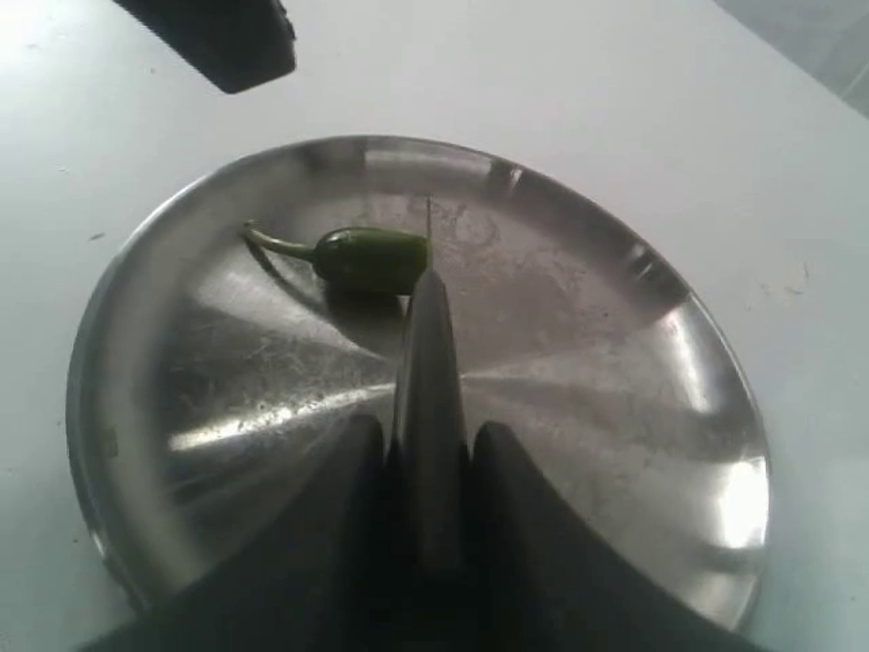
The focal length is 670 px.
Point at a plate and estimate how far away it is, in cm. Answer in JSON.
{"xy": [219, 360], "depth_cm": 24.5}
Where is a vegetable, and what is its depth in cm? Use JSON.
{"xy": [360, 258], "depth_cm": 26.4}
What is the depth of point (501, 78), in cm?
43.1
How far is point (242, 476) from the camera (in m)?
0.220
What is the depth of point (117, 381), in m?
0.226
